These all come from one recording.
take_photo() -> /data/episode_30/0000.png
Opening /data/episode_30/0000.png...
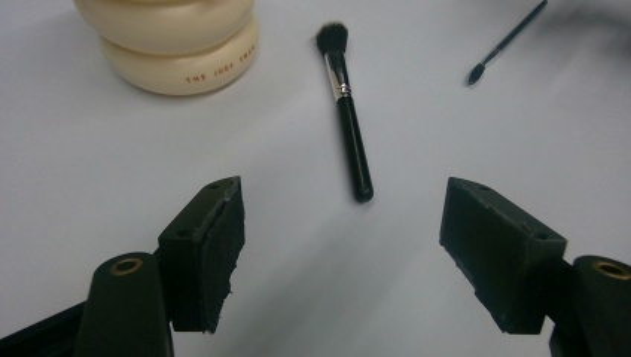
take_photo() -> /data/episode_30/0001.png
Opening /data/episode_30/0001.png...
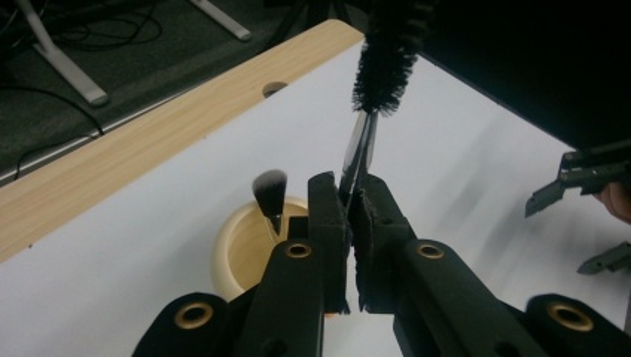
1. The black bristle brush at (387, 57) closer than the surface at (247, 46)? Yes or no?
Yes.
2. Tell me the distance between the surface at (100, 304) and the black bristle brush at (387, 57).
32.4 centimetres.
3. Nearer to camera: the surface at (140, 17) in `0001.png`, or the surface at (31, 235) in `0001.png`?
The surface at (31, 235) in `0001.png`.
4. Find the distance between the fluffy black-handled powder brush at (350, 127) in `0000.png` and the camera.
20.9 centimetres.
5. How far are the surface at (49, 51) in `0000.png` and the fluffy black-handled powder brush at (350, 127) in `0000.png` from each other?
21.8 centimetres.
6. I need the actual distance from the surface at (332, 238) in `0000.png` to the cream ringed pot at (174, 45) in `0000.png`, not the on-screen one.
13.7 centimetres.
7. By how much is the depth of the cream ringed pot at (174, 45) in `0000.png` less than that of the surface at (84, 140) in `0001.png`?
97.6 centimetres.
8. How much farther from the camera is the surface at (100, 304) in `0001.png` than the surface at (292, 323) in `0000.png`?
12.6 centimetres.
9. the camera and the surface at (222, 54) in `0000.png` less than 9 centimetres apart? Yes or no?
No.
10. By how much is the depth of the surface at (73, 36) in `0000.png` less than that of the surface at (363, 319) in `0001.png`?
7.8 centimetres.
